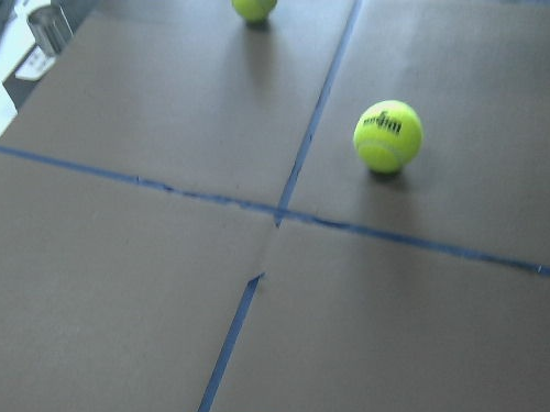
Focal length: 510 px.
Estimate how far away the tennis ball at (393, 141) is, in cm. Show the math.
Physical size ≈ 6.8 cm
Opposite edges: (364, 112), (411, 158)
Size in pixels = √((411 - 364)² + (158 - 112)²) = 66 px
Distance = focal length × physical size / size in pixels = 510 × 6.8 / 66 = 52.5 cm
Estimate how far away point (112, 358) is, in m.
0.49
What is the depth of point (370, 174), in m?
0.56
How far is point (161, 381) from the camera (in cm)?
47.2
